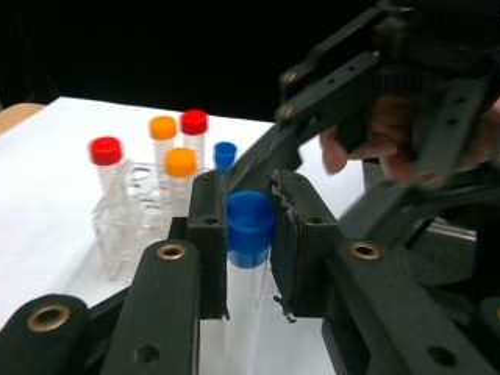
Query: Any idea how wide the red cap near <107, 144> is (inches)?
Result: 0.7
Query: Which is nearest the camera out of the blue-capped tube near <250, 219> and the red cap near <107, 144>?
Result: blue-capped tube
